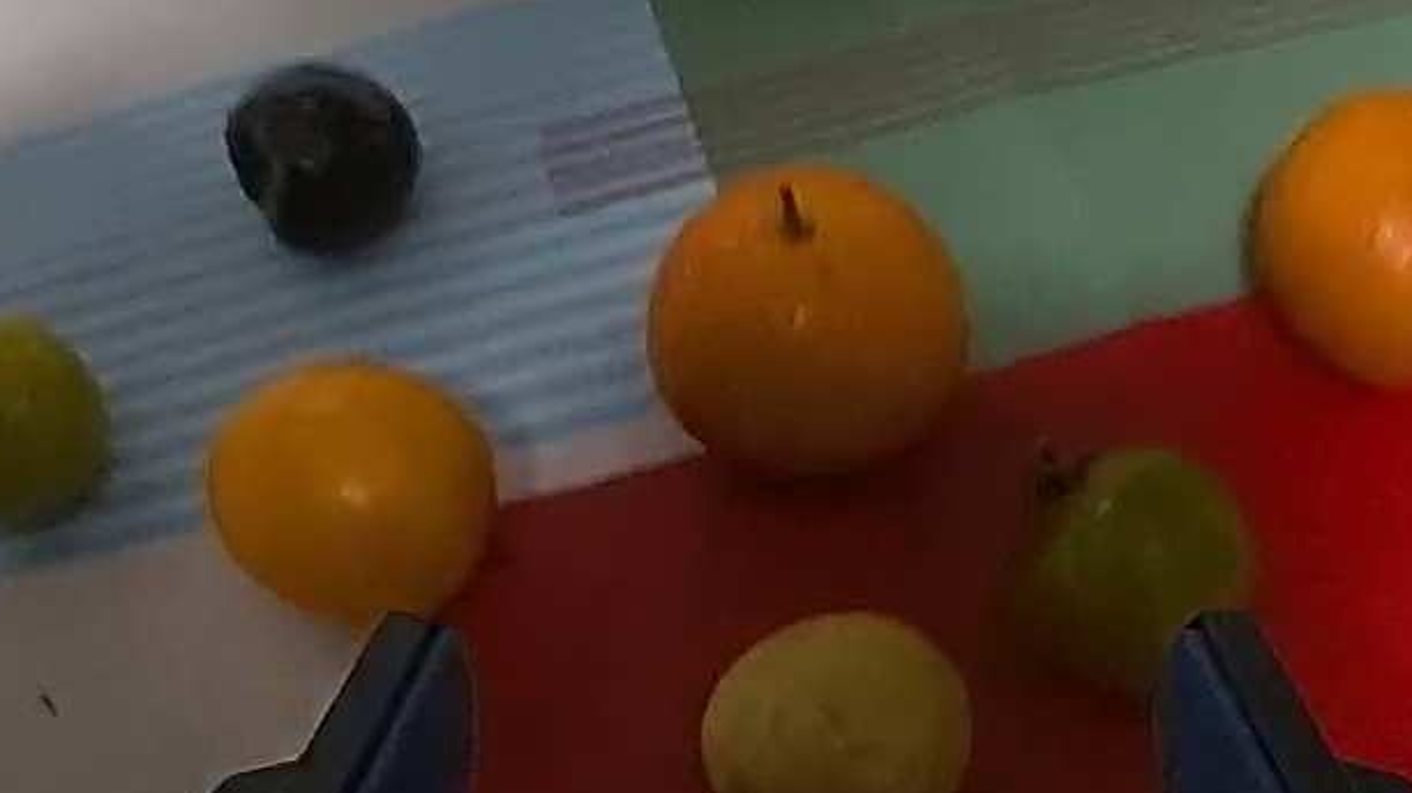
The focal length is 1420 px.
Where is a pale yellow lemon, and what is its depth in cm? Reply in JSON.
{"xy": [836, 729], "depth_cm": 13.9}
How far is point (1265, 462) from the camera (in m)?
0.184
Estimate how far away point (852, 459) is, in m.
0.173
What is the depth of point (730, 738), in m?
0.143
